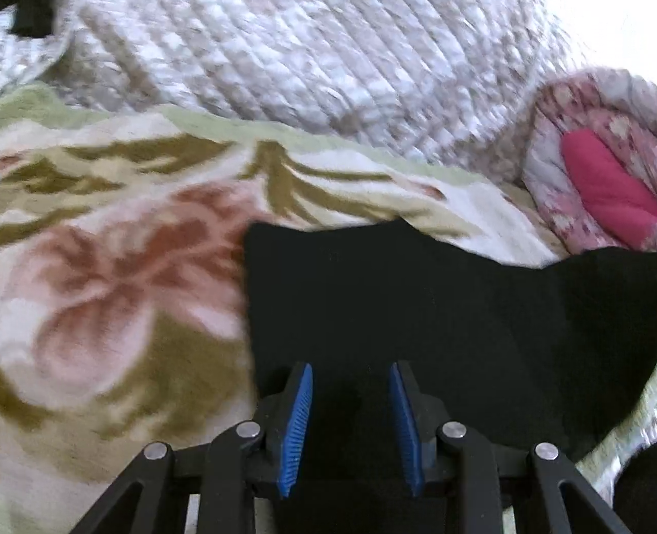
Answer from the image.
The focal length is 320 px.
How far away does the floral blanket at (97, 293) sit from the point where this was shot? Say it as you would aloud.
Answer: one hundred fifty-four millimetres
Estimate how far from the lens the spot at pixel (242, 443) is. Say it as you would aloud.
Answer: sixty-nine millimetres
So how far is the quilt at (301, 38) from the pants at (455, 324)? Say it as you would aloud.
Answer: four hundred twenty-one millimetres
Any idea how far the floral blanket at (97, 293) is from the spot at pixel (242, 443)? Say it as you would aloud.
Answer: one hundred fifty millimetres
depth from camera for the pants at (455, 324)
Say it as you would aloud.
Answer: one hundred ninety-four millimetres
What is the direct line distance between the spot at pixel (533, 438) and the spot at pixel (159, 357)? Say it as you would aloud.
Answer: two hundred fourteen millimetres
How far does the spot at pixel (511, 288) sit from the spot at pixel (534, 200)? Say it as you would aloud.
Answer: four hundred seven millimetres
